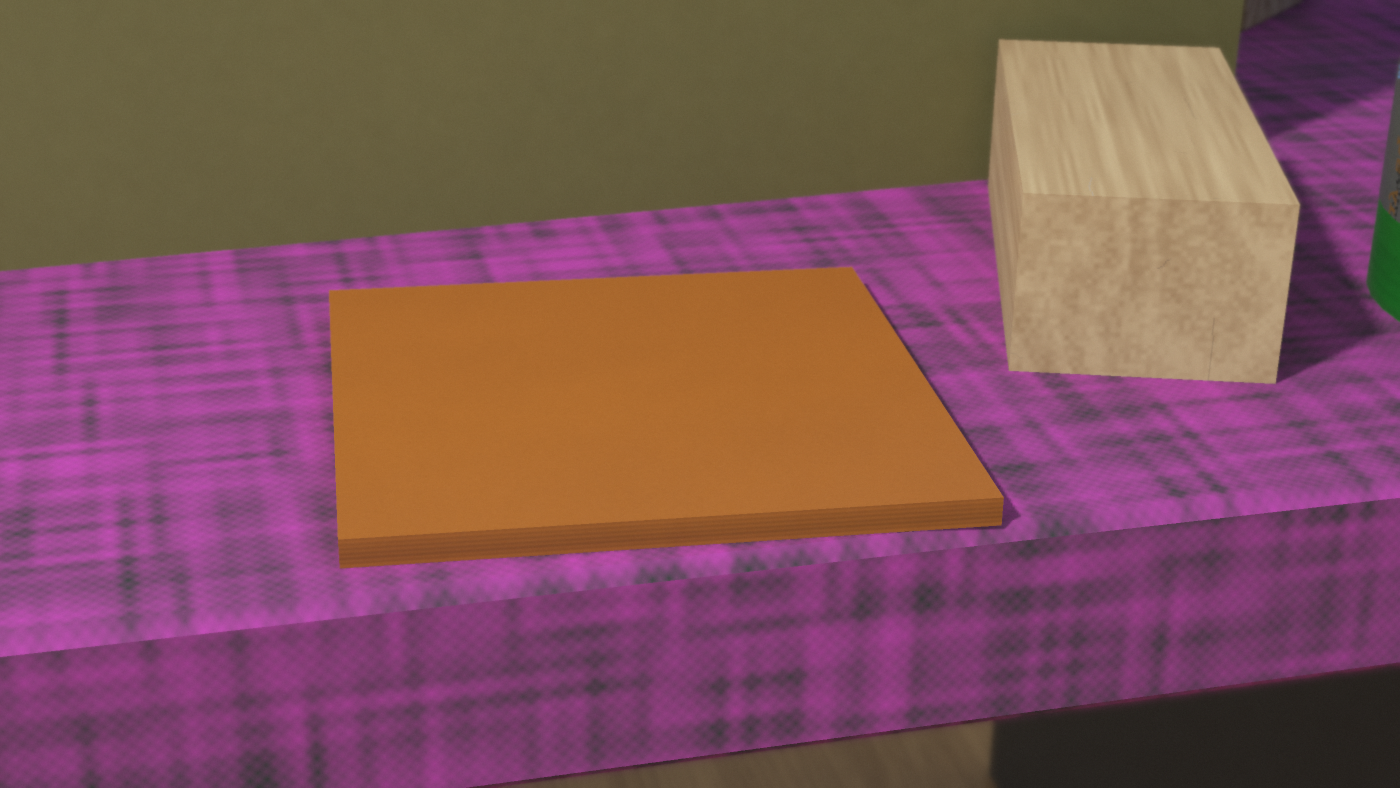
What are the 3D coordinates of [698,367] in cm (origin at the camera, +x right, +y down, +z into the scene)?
(0.0, -0.4, 30.9)

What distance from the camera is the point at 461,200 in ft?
1.216

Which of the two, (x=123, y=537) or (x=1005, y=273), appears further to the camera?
(x=1005, y=273)

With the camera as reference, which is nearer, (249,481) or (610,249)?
(249,481)

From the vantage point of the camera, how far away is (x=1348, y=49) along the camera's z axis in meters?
0.492

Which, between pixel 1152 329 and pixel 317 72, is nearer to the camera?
pixel 1152 329

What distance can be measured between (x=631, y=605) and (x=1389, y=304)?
5.79 inches

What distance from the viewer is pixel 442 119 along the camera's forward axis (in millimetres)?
364

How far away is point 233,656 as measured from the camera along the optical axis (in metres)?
0.253

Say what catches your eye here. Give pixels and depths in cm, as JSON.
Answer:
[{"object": "block", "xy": [1136, 214], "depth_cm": 30.8}]

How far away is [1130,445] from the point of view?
0.974ft

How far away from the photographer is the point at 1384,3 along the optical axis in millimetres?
533

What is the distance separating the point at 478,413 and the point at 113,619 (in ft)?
0.205

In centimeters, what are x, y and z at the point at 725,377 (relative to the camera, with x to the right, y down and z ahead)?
(0.4, -0.2, 30.6)

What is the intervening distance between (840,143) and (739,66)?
25 millimetres

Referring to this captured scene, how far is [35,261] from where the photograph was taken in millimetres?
351

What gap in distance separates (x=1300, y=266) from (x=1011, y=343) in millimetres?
72

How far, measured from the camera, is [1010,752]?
146.5cm
